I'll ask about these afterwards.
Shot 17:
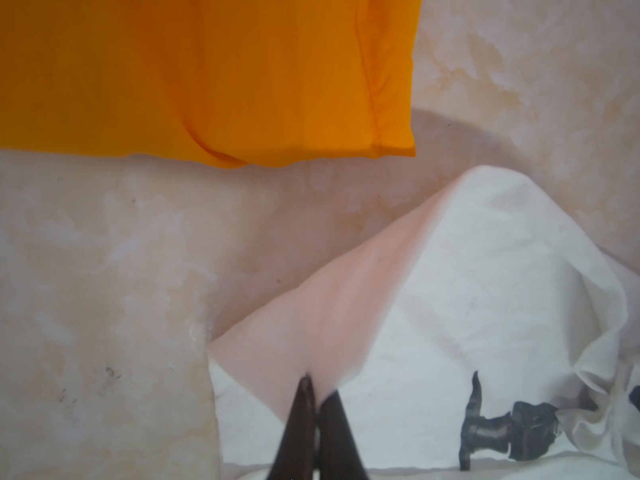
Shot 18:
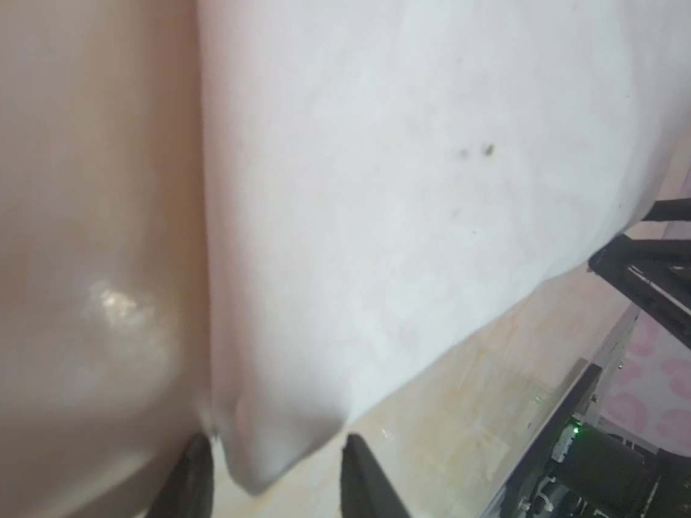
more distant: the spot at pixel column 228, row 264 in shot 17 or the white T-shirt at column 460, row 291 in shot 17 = The white T-shirt at column 460, row 291 in shot 17.
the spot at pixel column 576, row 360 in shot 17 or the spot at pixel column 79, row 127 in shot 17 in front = The spot at pixel column 79, row 127 in shot 17.
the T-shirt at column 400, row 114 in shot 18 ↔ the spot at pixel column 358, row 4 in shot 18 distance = 19 millimeters.
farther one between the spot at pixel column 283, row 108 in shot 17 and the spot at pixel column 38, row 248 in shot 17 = The spot at pixel column 38, row 248 in shot 17.
